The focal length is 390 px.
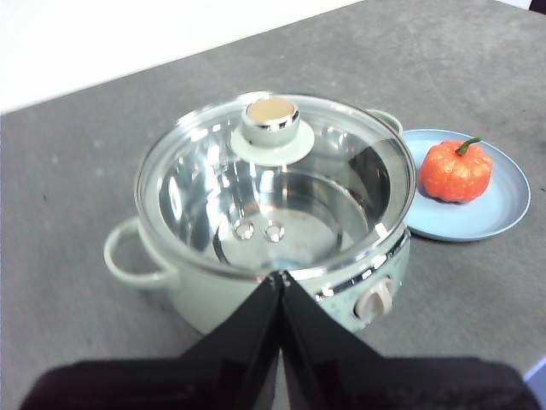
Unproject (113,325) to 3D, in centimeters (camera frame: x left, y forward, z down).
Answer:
(17.0, 39.7, 12.3)

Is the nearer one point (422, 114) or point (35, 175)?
point (35, 175)

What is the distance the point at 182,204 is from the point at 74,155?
0.330 m

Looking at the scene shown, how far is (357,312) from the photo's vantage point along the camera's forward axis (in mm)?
299

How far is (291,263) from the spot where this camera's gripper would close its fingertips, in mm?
266

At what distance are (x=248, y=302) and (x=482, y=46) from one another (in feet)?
2.750

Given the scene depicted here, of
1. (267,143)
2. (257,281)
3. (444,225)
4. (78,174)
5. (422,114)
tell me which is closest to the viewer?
(257,281)

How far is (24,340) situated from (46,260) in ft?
0.330

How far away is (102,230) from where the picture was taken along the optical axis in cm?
48.7

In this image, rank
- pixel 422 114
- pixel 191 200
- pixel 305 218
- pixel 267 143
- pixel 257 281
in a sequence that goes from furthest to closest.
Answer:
pixel 422 114 → pixel 305 218 → pixel 191 200 → pixel 267 143 → pixel 257 281

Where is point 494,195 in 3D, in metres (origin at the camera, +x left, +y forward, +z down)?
(-0.266, 0.482, -0.013)

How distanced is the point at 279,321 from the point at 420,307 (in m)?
0.320

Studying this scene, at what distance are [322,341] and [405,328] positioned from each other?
0.326 m

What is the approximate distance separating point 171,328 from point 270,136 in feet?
0.743

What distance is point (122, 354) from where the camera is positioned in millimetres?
376

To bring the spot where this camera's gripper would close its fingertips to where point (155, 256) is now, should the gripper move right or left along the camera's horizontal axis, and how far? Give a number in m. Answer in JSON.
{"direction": "left", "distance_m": 0.096}

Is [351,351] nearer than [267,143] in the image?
Yes

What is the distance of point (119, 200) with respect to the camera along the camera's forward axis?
20.57 inches

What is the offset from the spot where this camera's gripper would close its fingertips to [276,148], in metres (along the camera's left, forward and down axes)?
(0.002, 0.173, -0.072)

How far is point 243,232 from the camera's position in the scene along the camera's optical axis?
41.4cm

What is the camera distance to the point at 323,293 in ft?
0.918

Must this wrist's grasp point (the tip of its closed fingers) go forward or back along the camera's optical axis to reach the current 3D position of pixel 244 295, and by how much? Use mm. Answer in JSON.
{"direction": "forward", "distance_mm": 142}

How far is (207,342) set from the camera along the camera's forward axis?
8.5cm

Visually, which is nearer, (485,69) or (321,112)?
(321,112)

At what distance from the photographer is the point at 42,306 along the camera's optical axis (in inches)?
16.45

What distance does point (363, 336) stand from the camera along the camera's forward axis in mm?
374

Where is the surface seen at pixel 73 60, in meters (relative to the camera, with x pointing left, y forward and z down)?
(0.372, 0.705, -0.263)
